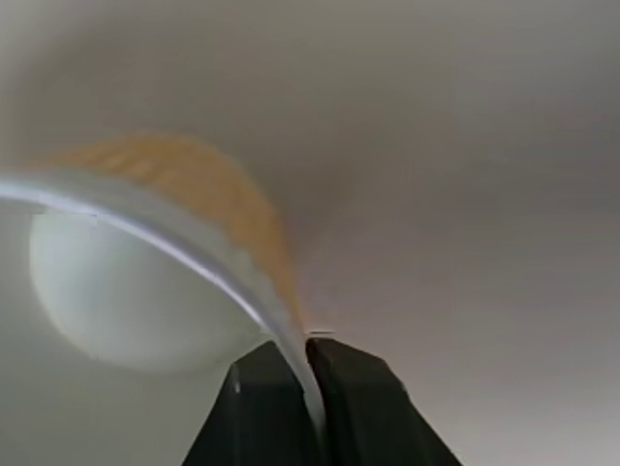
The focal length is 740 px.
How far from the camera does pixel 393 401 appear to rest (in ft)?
0.240

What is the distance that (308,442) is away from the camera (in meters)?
0.070

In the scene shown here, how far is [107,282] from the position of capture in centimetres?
15.4

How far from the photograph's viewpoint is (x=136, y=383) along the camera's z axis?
6.04 inches

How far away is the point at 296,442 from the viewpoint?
6.9 cm
